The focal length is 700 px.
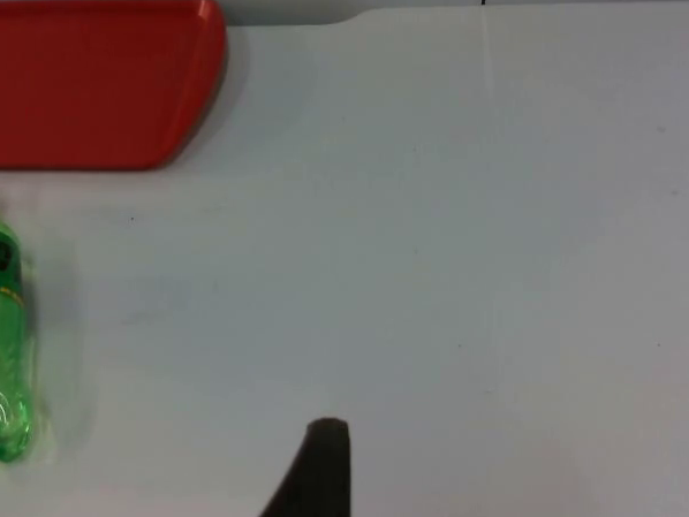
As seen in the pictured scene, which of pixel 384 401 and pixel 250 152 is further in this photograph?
pixel 250 152

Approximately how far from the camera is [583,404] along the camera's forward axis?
427 mm

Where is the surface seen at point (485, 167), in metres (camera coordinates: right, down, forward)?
(0.113, -0.073, 0.569)

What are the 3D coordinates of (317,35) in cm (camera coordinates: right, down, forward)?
(-2.7, -22.2, 70.7)

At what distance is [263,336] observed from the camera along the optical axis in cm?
47.2

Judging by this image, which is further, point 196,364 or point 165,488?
point 196,364

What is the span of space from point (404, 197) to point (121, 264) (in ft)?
0.727

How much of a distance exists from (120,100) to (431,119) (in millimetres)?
283

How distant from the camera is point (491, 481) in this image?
39.9cm

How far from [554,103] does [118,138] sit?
1.241 feet

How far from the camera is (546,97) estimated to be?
622mm

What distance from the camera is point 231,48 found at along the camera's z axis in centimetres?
70.0

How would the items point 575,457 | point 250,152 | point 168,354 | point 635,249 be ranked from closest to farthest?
point 575,457
point 168,354
point 635,249
point 250,152

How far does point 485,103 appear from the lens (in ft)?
2.041

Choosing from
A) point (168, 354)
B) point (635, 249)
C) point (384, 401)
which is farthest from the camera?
point (635, 249)

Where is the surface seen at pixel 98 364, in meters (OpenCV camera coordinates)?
(-0.163, 0.070, 0.465)

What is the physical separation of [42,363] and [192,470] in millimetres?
137

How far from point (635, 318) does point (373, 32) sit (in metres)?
0.390

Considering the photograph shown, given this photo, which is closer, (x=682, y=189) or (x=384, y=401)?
(x=384, y=401)

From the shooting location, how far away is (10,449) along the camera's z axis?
0.413 meters

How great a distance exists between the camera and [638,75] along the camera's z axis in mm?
634

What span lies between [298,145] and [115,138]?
0.523 ft

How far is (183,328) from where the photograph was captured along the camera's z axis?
48.0cm
